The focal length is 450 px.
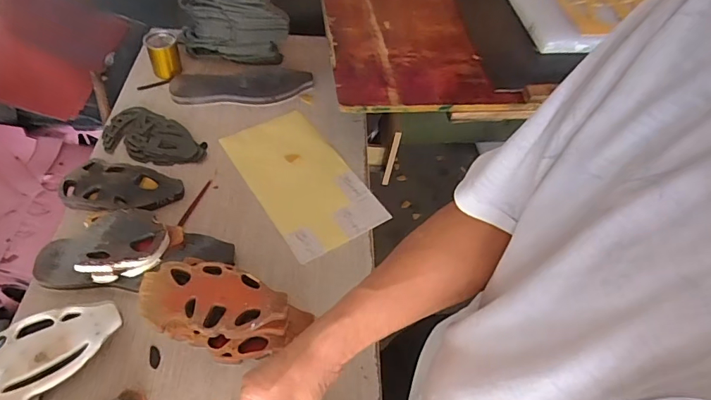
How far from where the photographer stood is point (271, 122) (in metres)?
0.994

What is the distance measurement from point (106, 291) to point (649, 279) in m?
0.731

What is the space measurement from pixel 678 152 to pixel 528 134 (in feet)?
0.399

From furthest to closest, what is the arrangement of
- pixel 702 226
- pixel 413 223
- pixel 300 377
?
1. pixel 413 223
2. pixel 300 377
3. pixel 702 226

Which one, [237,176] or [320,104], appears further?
[320,104]

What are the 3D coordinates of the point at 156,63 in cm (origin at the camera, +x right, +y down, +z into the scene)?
(-49.2, -33.7, 104.2)

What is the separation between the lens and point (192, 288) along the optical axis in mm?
633

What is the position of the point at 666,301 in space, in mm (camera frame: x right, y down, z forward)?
(147, 48, 236)

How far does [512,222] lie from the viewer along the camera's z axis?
42.4 cm

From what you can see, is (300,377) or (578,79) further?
(300,377)

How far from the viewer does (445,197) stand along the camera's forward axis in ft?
6.185

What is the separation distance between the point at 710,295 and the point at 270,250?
0.654 m

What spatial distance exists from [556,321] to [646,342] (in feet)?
0.213

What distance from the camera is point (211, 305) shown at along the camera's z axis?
62.4 centimetres

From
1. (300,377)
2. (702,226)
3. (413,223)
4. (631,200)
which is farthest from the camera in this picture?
(413,223)

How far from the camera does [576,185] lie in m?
0.316

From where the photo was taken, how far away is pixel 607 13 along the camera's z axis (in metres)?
1.076

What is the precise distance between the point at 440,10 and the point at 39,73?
4.597 feet

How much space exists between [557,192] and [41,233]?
1.620 m

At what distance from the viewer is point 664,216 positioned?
0.243 m

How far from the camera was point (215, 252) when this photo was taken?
0.760m

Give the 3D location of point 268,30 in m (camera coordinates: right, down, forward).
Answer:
(-0.222, -0.425, 1.090)

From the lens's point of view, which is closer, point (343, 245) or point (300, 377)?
point (300, 377)
